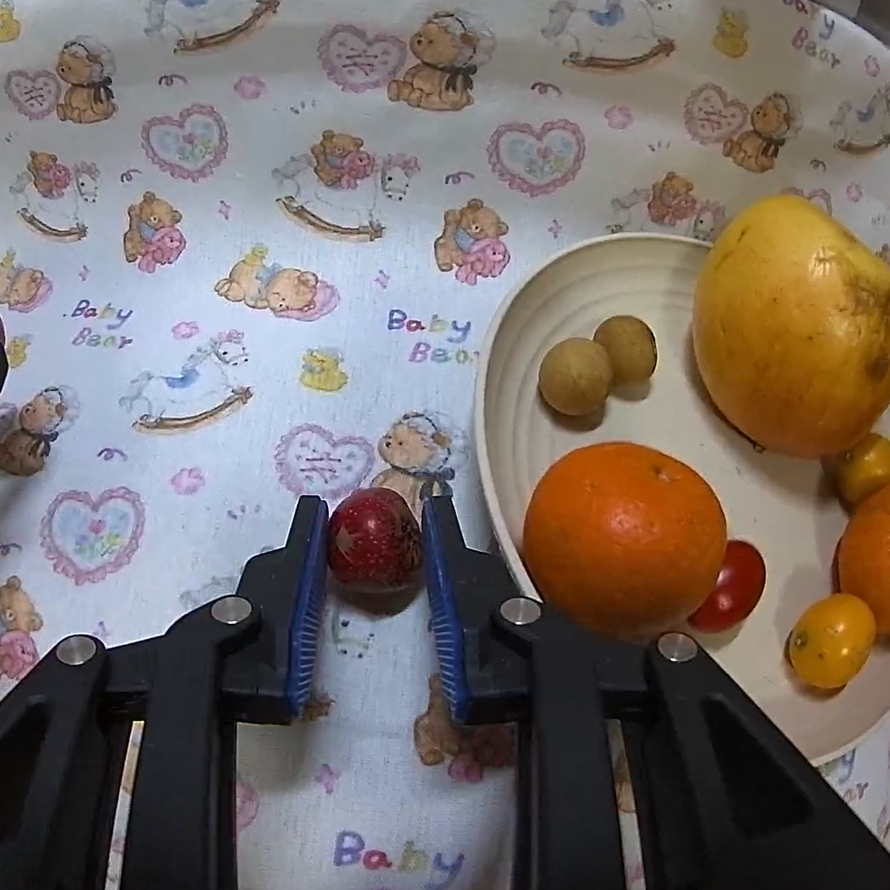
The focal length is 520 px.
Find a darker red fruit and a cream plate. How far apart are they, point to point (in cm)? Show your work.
Darker red fruit: at (372, 530), depth: about 11.5 cm
Cream plate: at (780, 503), depth: about 13.1 cm
Offset across the image: about 13.7 cm
Depth offset = 13.1 - 11.5 = 1.6 cm
Total distance = sqrt(offset across the image^2 + depth offset^2) = sqrt(13.7^2 + 1.6^2) = 13.8 cm
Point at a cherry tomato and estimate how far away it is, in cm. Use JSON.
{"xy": [738, 591], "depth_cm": 9.7}
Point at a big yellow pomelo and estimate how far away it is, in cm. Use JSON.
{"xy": [804, 324], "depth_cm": 10.6}
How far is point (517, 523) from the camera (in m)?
0.123
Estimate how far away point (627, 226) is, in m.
0.186
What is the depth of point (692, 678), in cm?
5.8
